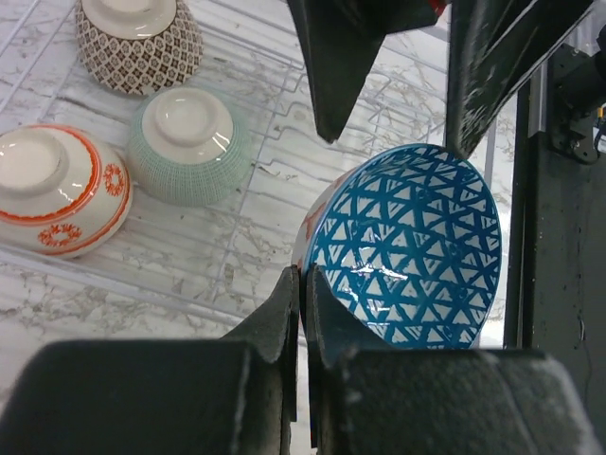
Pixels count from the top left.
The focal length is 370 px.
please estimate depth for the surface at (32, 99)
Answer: The depth is 343 mm.
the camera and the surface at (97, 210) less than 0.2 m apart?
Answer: no
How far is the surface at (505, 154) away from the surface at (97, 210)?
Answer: The distance is about 467 mm.
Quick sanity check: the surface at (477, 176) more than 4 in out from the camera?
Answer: yes
